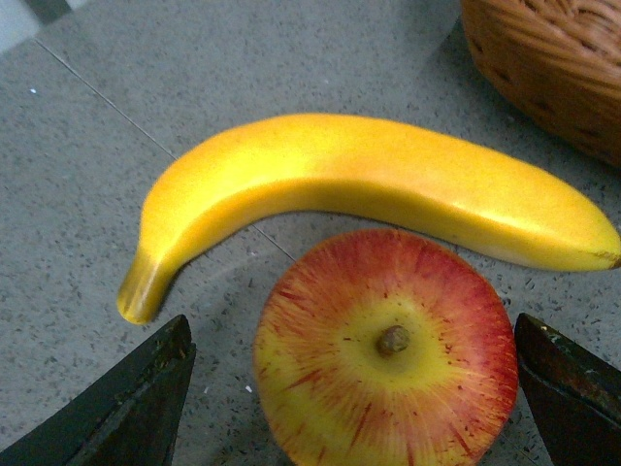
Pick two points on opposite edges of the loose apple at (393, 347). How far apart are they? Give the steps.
True size ≈ 6.3 cm
Opposite edges: (253, 347), (514, 347)
Apparent size = 514 - 253 = 261 px
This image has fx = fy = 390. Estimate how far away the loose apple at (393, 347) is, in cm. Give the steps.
Depth = focal length · true size / apparent size = 390 · 6.3 / 261 = 9.4 cm
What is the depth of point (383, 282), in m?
0.096
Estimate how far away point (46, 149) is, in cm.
21.5
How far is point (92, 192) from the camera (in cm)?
19.9
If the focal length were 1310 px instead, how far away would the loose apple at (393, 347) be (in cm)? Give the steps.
Depth = focal length · true size / apparent size = 1310 · 6.3 / 261 = 31.6 cm
